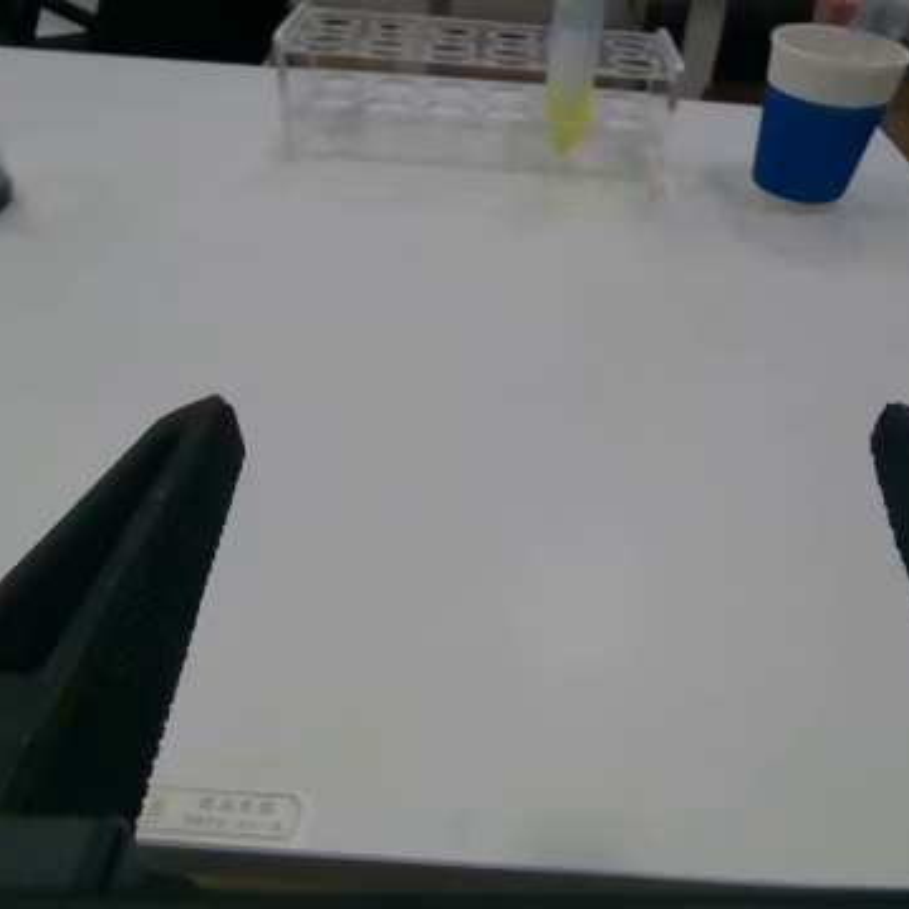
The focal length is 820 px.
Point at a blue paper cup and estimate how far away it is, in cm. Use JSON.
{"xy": [837, 71], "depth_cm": 44.1}
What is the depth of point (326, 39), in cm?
47.4
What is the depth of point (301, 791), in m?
0.22
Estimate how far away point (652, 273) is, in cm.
43.8
